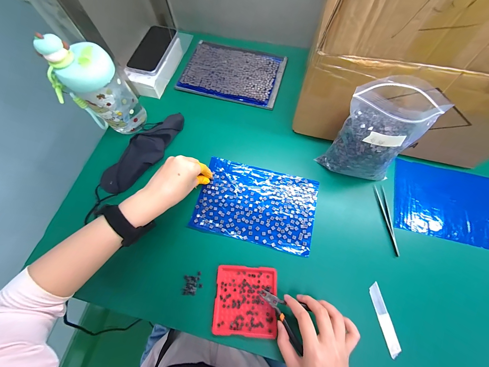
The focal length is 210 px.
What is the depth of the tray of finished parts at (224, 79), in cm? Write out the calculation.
Edge pixels: (186, 64), (280, 84)
Real size across the view ≈ 24.7 cm
Size in the image = √((280 - 186)² + (84 - 64)²) = 96 px
Depth = focal length × real size / size in the image = 210 × 24.7 / 96 = 54.0 cm
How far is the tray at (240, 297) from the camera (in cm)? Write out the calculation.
Edge pixels: (244, 266), (244, 337)
Real size across the view ≈ 11.8 cm
Size in the image = 337 - 266 = 71 px
Depth = focal length × real size / size in the image = 210 × 11.8 / 71 = 34.9 cm
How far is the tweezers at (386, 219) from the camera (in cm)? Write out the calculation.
Edge pixels: (376, 185), (398, 257)
Real size across the view ≈ 14.2 cm
Size in the image = √((398 - 376)² + (257 - 185)²) = 75 px
Depth = focal length × real size / size in the image = 210 × 14.2 / 75 = 39.8 cm
